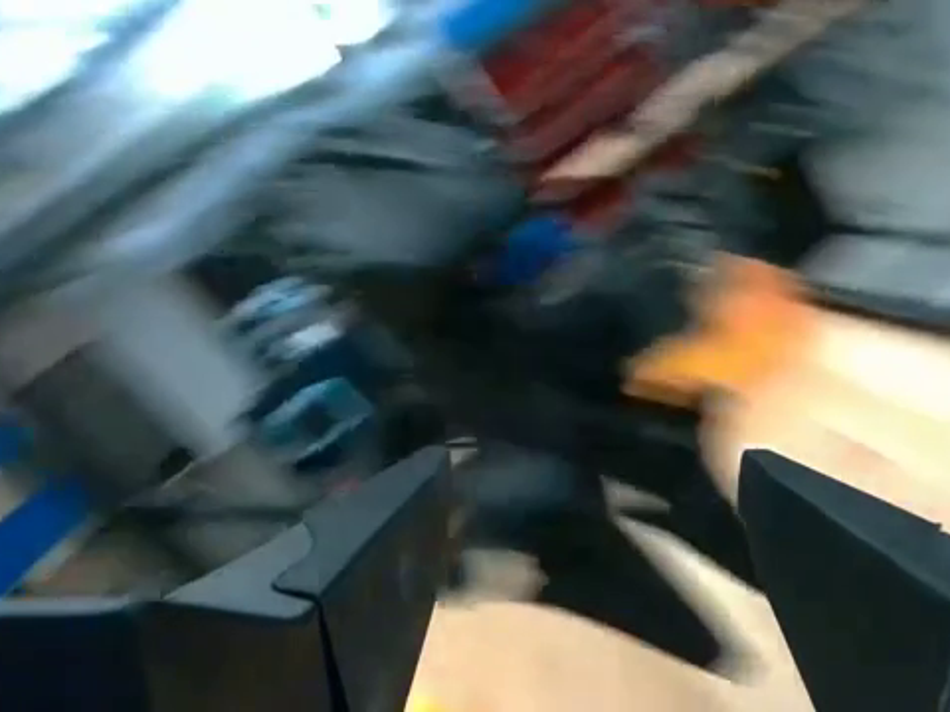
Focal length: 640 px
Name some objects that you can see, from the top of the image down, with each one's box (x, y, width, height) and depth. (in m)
1. orange object: [625, 255, 184, 152]; 0.608 m
2. teal object: [259, 378, 115, 95]; 2.675 m

